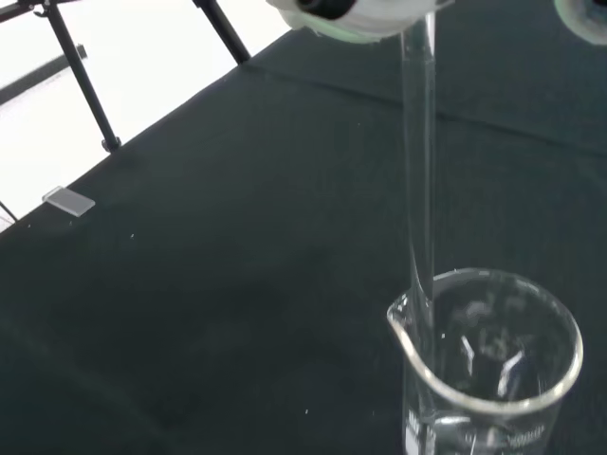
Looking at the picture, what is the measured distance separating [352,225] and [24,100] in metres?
2.046

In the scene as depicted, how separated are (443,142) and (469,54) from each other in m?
0.157

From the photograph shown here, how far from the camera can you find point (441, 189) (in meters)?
0.440

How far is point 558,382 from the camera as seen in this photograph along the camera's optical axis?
0.703 ft

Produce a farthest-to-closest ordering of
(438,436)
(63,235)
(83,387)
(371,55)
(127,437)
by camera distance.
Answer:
(371,55) > (63,235) > (83,387) > (127,437) > (438,436)

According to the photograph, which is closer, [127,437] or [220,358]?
[127,437]

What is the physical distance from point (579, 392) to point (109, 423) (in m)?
0.253

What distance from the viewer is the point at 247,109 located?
0.551 metres

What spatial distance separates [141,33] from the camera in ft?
7.953

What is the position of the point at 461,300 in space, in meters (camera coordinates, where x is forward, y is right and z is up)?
(0.257, 0.069, -0.032)

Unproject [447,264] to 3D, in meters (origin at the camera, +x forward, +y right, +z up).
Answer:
(0.384, 0.093, -0.024)

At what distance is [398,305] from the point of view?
248 mm

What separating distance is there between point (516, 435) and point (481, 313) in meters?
0.057

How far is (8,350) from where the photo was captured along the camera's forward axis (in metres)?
0.365

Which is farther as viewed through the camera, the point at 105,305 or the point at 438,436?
the point at 105,305

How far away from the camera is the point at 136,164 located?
1.645 ft

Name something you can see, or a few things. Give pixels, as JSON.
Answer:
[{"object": "small clear glass beaker", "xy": [485, 369]}, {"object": "thin glass rod", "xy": [418, 180]}]

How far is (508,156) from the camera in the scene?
46.1 cm
